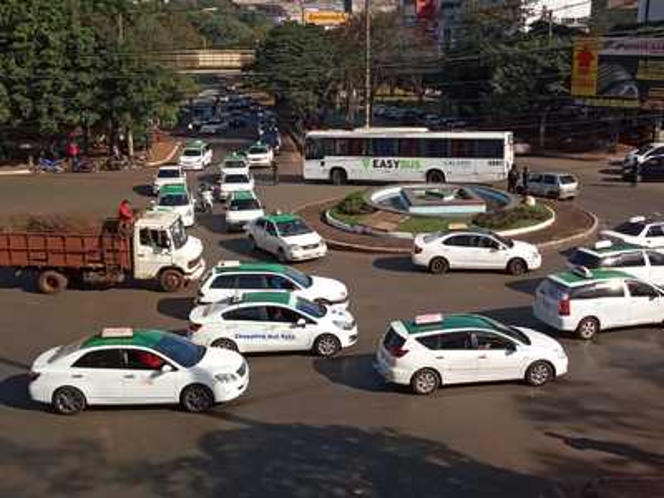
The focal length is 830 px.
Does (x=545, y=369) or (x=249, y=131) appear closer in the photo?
(x=545, y=369)

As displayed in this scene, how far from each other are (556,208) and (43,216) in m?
20.1

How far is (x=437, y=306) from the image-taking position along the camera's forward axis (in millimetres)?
21437

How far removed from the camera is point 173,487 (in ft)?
40.6

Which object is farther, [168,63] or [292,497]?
[168,63]

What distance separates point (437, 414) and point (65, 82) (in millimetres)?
39725

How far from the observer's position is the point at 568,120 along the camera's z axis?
57210 millimetres

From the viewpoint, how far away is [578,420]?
14.3 meters

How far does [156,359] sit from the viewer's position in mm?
15162

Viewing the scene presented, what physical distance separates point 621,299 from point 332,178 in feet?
84.4

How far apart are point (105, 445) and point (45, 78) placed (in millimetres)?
38549

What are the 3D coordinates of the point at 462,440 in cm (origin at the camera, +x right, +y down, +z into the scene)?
(215, 316, 1360)

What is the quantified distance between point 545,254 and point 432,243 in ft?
15.8

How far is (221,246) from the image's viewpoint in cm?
2924

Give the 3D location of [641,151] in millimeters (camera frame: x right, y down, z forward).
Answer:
(17092, -5371, 44950)

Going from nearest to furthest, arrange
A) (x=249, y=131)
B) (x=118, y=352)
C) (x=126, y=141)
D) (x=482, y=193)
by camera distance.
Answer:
(x=118, y=352), (x=482, y=193), (x=126, y=141), (x=249, y=131)

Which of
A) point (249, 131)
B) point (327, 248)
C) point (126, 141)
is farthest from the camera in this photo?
point (249, 131)

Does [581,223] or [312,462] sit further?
[581,223]

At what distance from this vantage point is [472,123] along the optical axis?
64813 millimetres

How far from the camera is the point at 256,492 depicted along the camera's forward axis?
1210cm

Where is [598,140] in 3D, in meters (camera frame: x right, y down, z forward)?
(18.55, -7.58, 56.91)

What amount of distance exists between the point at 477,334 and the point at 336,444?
12.4 ft

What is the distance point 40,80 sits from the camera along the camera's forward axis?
158 ft
